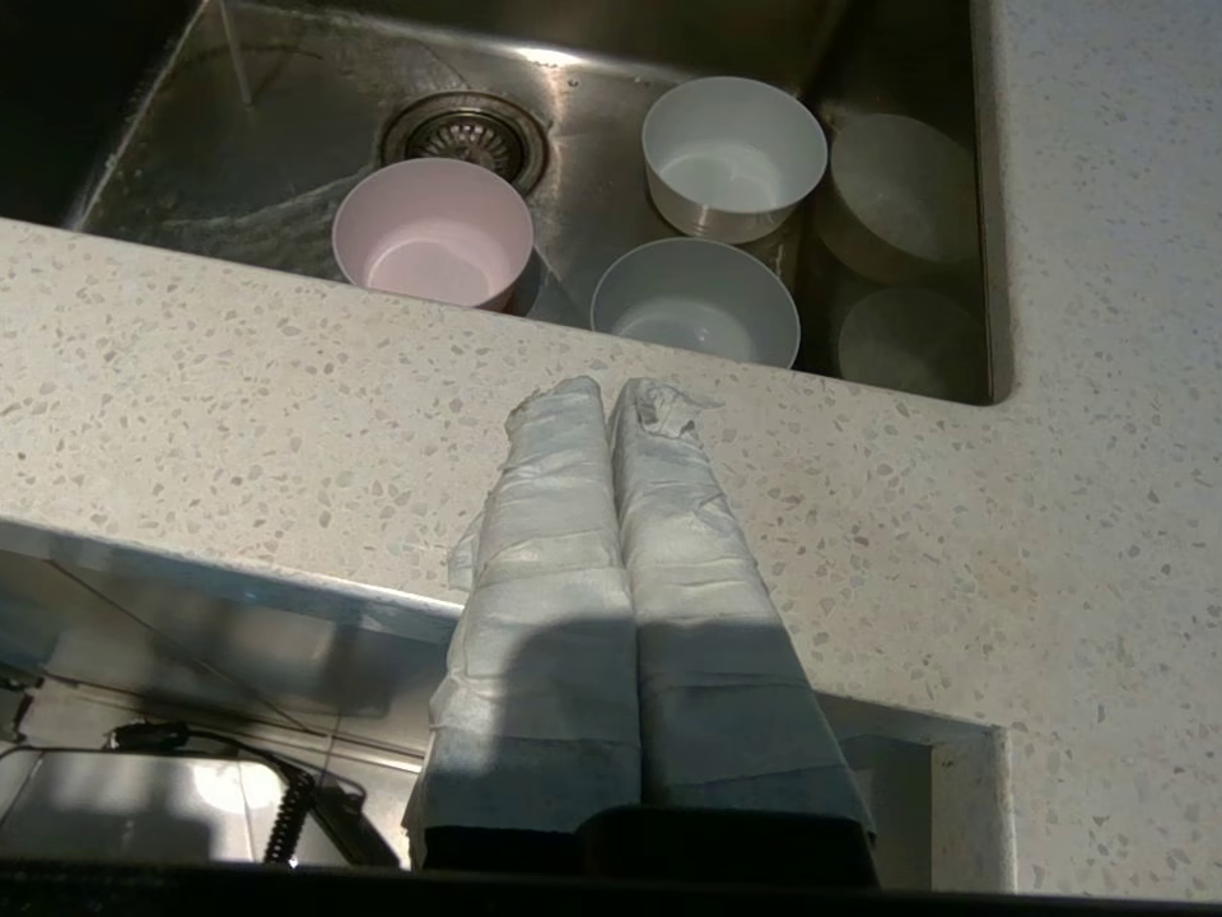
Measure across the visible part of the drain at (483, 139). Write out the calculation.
Physical size ≈ 11.9 cm
Opposite edges: (394, 120), (545, 153)
Size in pixels = √((545 − 394)² + (153 − 120)²) = 155 px
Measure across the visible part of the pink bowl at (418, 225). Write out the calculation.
Physical size ≈ 13.4 cm
Opposite edges: (337, 210), (531, 246)
Size in pixels = √((531 − 337)² + (246 − 210)²) = 197 px
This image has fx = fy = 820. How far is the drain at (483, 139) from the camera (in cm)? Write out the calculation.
Distance = focal length × physical size / size in pixels = 820 × 11.9 / 155 = 63.0 cm
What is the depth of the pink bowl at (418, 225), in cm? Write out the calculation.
Distance = focal length × physical size / size in pixels = 820 × 13.4 / 197 = 55.8 cm
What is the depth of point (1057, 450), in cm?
23.7
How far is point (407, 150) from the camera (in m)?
0.615
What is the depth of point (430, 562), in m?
0.198
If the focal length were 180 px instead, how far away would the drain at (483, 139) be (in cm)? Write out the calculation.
Distance = focal length × physical size / size in pixels = 180 × 11.9 / 155 = 13.8 cm
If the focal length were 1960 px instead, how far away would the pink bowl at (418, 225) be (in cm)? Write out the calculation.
Distance = focal length × physical size / size in pixels = 1960 × 13.4 / 197 = 133.3 cm
